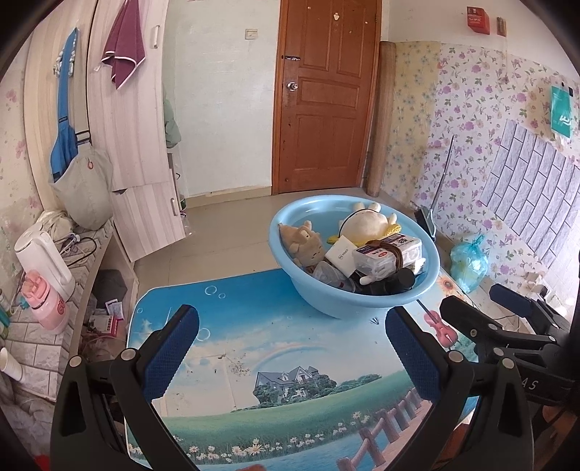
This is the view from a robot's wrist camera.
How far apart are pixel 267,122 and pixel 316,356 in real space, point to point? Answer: Roughly 1.56 m.
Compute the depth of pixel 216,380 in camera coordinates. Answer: Maybe 0.22 m.
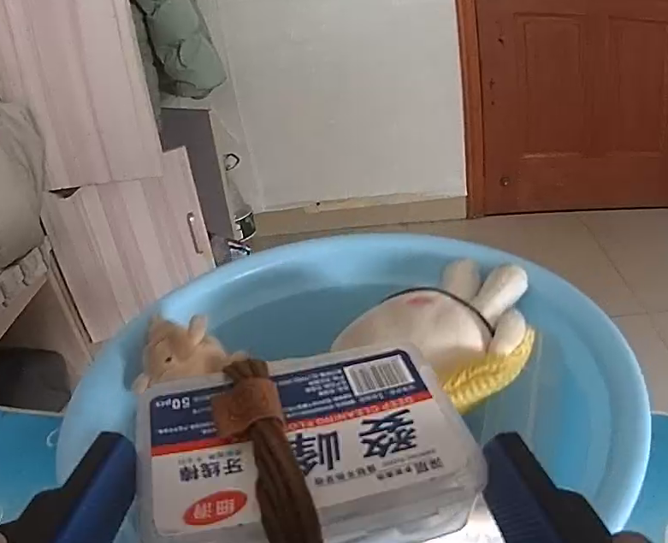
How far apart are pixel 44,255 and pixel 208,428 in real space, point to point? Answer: Roughly 1.02 m.
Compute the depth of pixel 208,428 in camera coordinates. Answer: Maybe 0.11 m.
